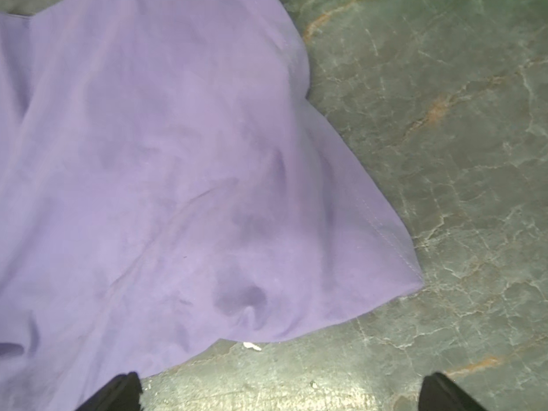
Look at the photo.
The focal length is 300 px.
(1) Does the surface at (528, 109) or the surface at (6, 332) sit farther from the camera?
Solution: the surface at (6, 332)
(2) Given the surface at (99, 122) and the surface at (330, 244), return the one farther from the camera.
Solution: the surface at (99, 122)
(3) Check whether the distance from the camera to the surface at (362, 285) is below 90 mm.
Solution: no
(4) What distance separates the surface at (483, 55) from the camera?
Solution: 217 mm
(5) Find the distance between the surface at (348, 262) and the camera.
Solution: 207 mm
